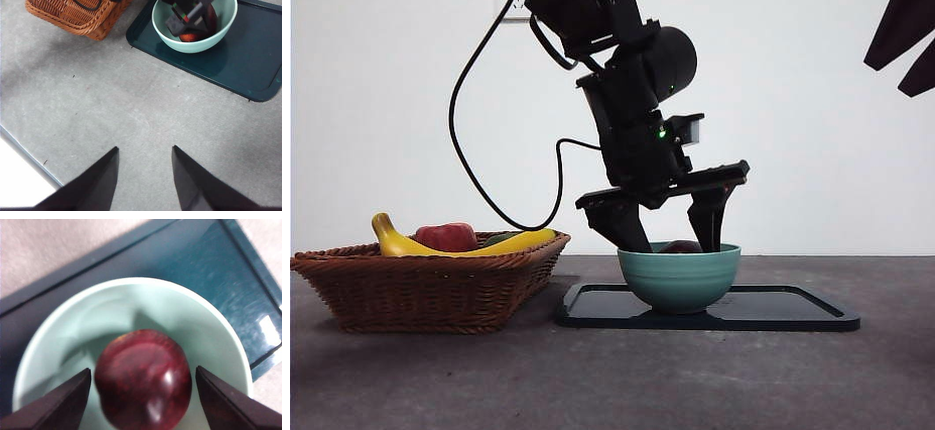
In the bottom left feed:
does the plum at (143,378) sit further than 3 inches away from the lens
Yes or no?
Yes
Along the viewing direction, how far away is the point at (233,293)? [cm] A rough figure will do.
18 centimetres
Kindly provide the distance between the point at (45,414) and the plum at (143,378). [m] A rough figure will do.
0.04 metres
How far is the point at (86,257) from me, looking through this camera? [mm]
163 millimetres
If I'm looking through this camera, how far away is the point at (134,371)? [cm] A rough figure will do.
10 centimetres
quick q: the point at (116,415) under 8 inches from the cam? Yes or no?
Yes
